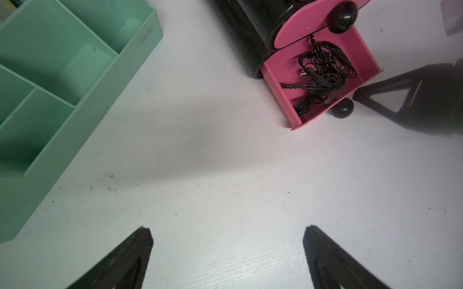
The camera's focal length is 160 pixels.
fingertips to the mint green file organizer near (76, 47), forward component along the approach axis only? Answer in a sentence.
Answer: In the gripper's forward direction, the gap from the tips to the mint green file organizer near (76, 47) measures 18.1 centimetres.
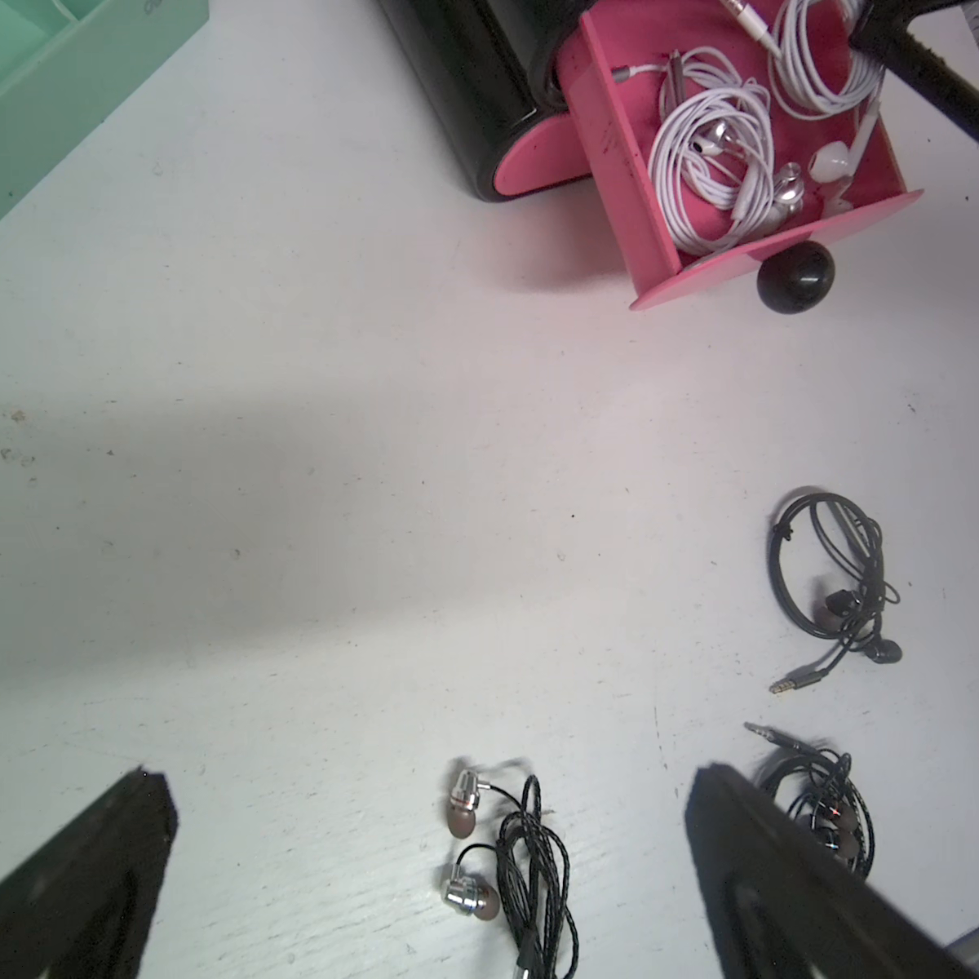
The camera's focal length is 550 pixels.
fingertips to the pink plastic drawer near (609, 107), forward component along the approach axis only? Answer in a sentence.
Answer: In the gripper's forward direction, the gap from the tips to the pink plastic drawer near (609, 107) measures 19.3 centimetres.
